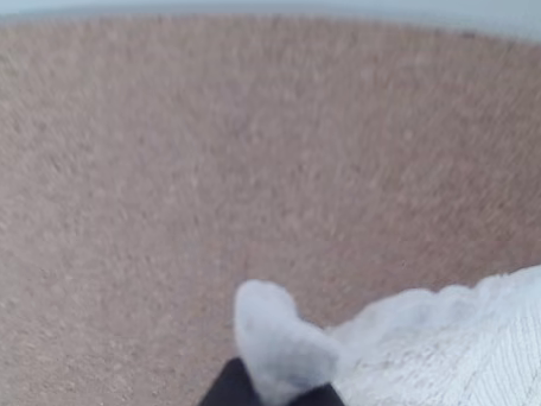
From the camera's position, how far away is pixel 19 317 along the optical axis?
16.5 centimetres

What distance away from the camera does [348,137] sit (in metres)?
0.158

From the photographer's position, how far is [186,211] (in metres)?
0.161

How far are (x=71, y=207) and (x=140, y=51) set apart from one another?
43mm

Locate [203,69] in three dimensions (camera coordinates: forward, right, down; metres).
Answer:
(0.153, -0.016, -0.032)

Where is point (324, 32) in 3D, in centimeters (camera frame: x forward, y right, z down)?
(15.2, 1.3, -4.1)

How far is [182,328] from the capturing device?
0.548 ft

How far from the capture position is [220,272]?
0.164 meters

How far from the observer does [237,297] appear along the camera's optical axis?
0.543ft

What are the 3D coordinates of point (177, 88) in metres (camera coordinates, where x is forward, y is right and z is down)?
(0.153, -0.022, -0.027)

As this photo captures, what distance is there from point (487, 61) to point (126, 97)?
9.0cm

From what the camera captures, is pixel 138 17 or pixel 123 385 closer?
pixel 138 17

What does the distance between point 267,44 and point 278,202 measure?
0.039m

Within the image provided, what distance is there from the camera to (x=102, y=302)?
16.5 cm

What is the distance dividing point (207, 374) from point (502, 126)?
4.01 inches

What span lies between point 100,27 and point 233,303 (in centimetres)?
7.7

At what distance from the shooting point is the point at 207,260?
163 millimetres

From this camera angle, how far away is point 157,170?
15.8 centimetres
